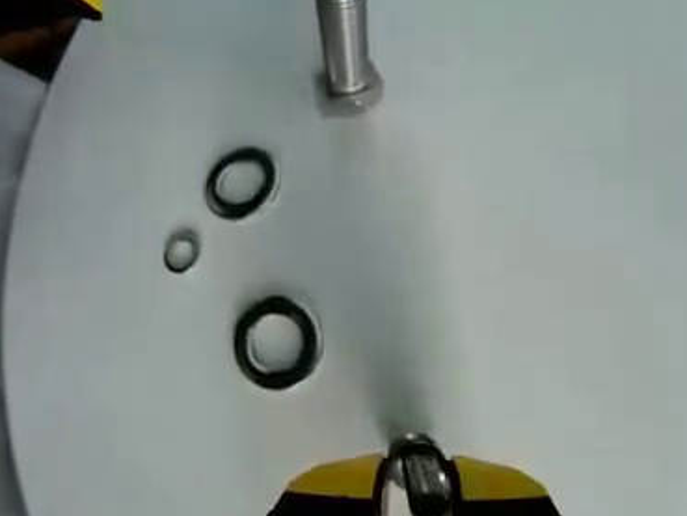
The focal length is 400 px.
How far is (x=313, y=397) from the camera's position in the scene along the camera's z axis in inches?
5.43

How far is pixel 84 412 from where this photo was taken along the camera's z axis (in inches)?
5.73

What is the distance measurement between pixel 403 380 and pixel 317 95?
0.446ft

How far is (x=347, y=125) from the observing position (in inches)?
6.85

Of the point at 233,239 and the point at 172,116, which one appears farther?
the point at 172,116

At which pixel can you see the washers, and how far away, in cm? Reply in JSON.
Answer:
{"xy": [278, 341], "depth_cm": 14.6}

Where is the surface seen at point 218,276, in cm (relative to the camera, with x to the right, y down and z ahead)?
(-5.2, 0.7, 15.7)

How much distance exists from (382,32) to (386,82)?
4.2 cm

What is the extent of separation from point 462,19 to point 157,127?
181 mm

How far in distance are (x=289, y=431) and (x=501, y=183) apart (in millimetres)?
132

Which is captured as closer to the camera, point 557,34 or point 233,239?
point 233,239

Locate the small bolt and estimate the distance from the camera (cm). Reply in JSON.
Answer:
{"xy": [421, 475], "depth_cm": 11.1}

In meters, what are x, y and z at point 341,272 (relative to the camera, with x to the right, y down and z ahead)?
(-0.001, 0.006, 0.152)

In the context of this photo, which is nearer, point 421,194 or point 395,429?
point 395,429

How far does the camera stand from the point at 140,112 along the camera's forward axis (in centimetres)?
19.5

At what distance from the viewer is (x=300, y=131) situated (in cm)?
17.6

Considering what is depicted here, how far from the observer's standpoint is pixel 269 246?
15.9 cm

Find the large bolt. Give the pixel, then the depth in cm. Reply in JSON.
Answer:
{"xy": [345, 41], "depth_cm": 13.9}

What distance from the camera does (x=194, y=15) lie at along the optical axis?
0.222m

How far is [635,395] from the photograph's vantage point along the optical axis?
122 millimetres
